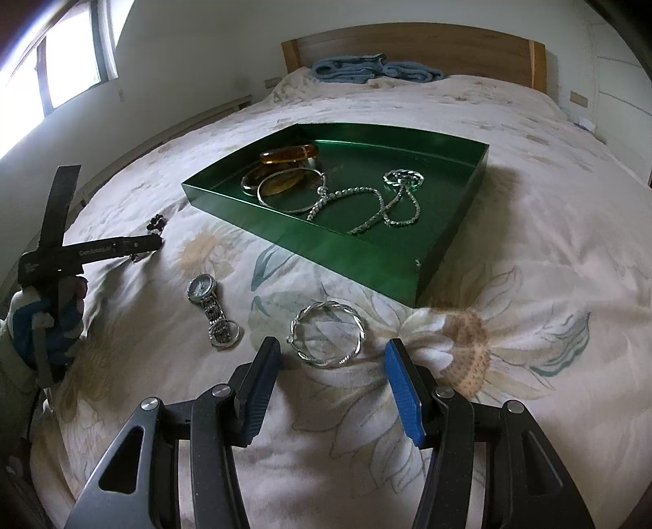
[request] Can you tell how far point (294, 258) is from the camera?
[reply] 6.8 in
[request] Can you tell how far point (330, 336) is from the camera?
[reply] 4.9 in
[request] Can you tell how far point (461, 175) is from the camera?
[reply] 8.8 in
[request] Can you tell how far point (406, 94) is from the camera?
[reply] 30.9 in
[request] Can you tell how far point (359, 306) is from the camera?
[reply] 5.3 in
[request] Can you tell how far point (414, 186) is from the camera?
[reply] 8.4 in
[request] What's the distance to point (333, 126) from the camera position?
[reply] 12.6 in
